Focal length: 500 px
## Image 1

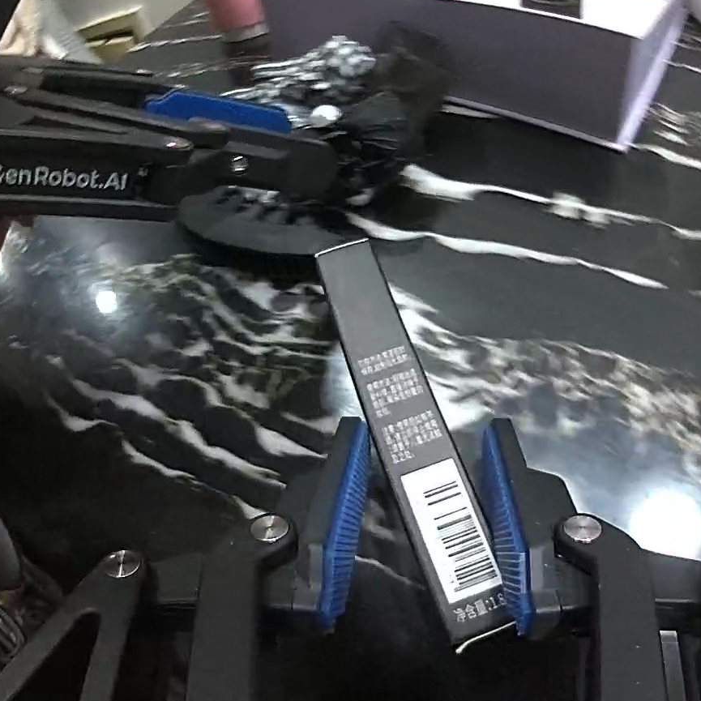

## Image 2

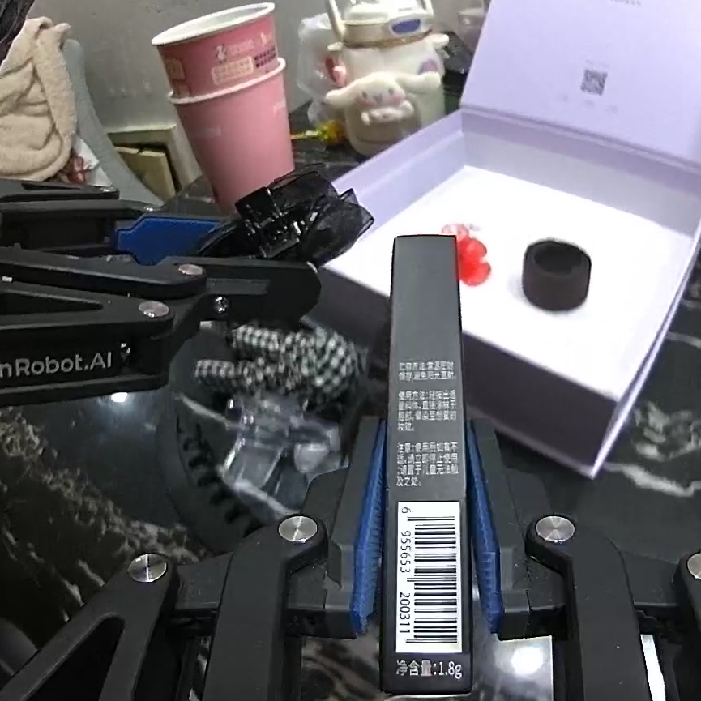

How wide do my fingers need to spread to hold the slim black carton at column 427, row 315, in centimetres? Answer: 1.7cm.
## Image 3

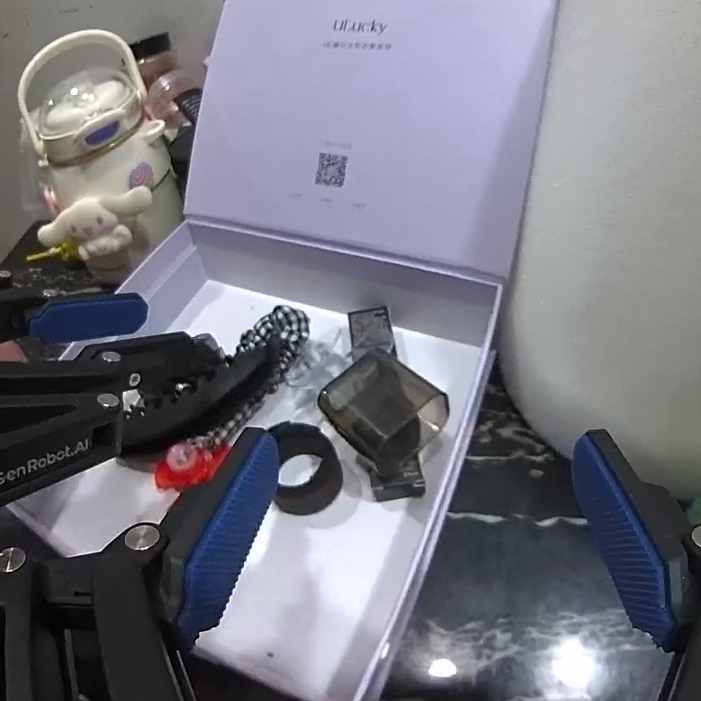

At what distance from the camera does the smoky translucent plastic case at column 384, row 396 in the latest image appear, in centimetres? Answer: 22.0cm.
